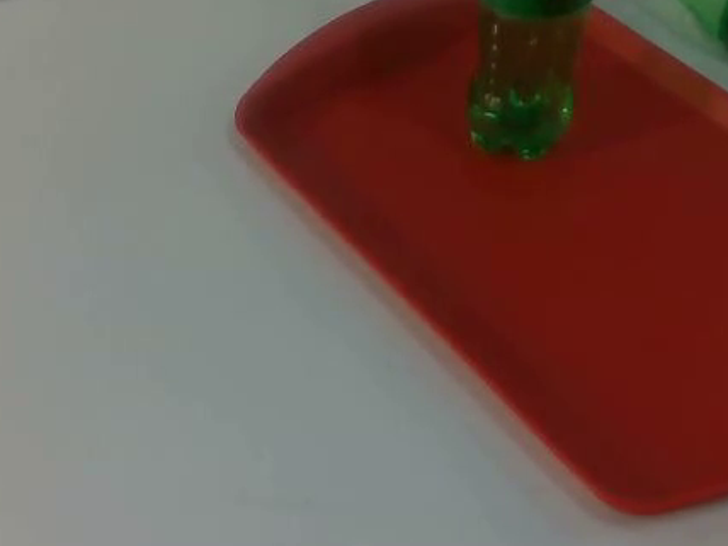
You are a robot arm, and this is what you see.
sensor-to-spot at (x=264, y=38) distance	70.0 cm.
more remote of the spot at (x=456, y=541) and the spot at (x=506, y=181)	The spot at (x=506, y=181).
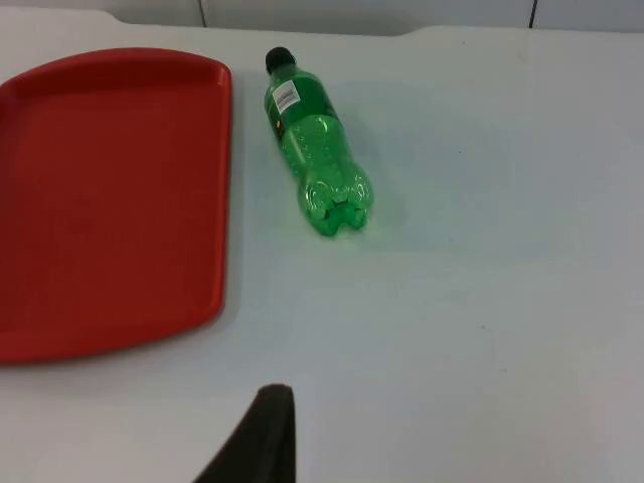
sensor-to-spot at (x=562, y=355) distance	43.3 cm.
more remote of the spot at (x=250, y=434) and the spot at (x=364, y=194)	The spot at (x=364, y=194).
